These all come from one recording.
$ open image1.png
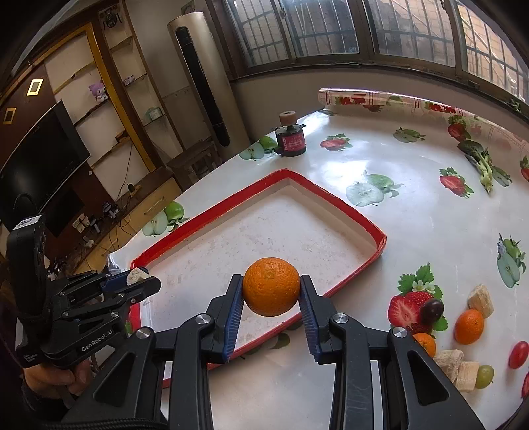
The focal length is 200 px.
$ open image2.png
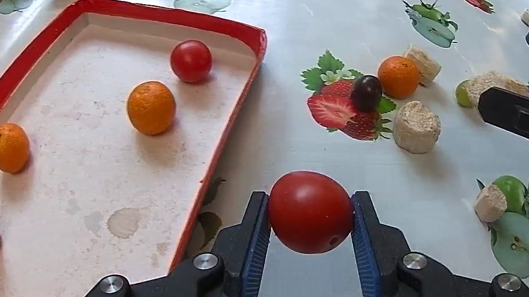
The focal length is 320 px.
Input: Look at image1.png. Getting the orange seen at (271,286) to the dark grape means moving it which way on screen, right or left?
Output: right
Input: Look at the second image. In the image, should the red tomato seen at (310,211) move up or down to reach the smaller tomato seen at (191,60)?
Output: up
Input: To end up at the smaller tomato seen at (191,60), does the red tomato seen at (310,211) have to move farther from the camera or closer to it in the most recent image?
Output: farther
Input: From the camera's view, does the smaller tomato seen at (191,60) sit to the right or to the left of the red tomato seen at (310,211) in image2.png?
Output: left
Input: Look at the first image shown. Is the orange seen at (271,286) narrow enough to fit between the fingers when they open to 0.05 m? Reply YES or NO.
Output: YES
